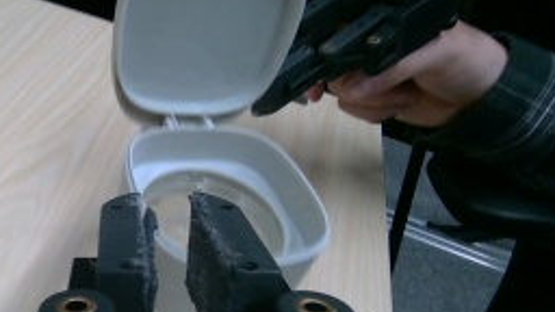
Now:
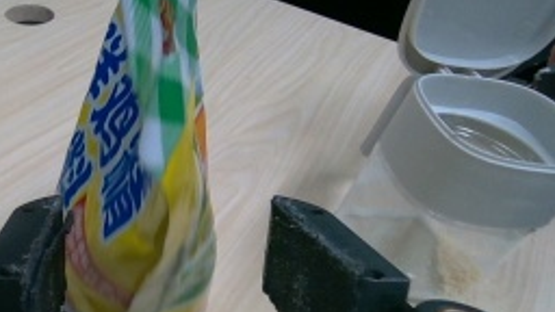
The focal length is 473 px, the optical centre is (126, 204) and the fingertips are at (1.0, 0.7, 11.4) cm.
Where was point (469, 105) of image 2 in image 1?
[205, 155]
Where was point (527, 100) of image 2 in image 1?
[261, 148]
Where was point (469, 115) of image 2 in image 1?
[206, 168]
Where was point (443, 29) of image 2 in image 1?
[158, 72]
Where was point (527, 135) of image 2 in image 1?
[267, 188]
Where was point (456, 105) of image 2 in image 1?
[191, 157]
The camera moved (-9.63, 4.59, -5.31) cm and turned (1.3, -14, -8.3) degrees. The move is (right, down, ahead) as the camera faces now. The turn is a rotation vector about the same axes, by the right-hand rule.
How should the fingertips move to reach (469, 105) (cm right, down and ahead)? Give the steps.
Match in image 1: (205, 155)
Lens distortion: small
Without the rotation = (205, 155) rotated by (-1.3, 14, 8.3) degrees = (337, 184)
Disparity in x = 337 - 469 = -132 px
Pixels from centre = 337 - 126 = 211 px
Depth = (focal length · move right - pixels from centre · move ahead) / disparity = (473 · (-9.63) - 211 · (-5.31)) / (-132) = (-4554.99 - (-1120.41)) / (-132) = -3434.58 / (-132) = 26.0 cm
Right of the camera ≈ 19.1 cm
Down from the camera ≈ -5.5 cm
From the fingertips = (right, down, depth) - fingertips = (19.1, -5.5, 26.0) - (1.0, 0.7, 11.4) = (18.1, -6.2, 14.6) cm
Between the fingers? no
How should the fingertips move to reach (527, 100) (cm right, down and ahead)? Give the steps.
Match in image 1: (261, 148)
Lens distortion: small
Without the rotation = (261, 148) rotated by (-1.3, 14, 8.3) degrees = (404, 184)
Disparity in x = 404 - 527 = -123 px
Pixels from centre = 404 - 126 = 278 px
Depth = (focal length · move right - pixels from centre · move ahead) / disparity = (473 · (-9.63) - 278 · (-5.31)) / (-123) = (-4554.99 - (-1476.18)) / (-123) = -3078.81 / (-123) = 25.0 cm
Right of the camera ≈ 21.5 cm
Down from the camera ≈ -5.5 cm
From the fingertips = (right, down, depth) - fingertips = (21.5, -5.5, 25.0) - (1.0, 0.7, 11.4) = (20.5, -6.2, 13.6) cm
Between the fingers? no
